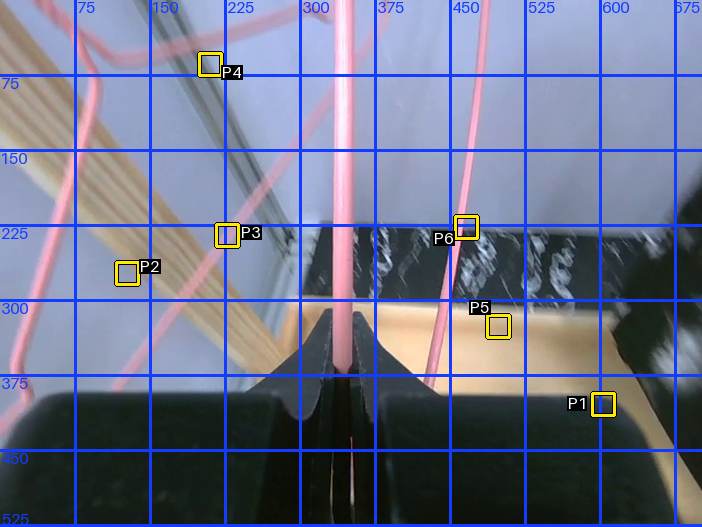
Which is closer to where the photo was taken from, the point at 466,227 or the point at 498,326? point at 498,326
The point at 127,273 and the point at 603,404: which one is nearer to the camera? point at 603,404
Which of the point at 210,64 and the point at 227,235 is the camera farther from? point at 227,235
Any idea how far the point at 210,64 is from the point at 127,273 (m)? 0.262
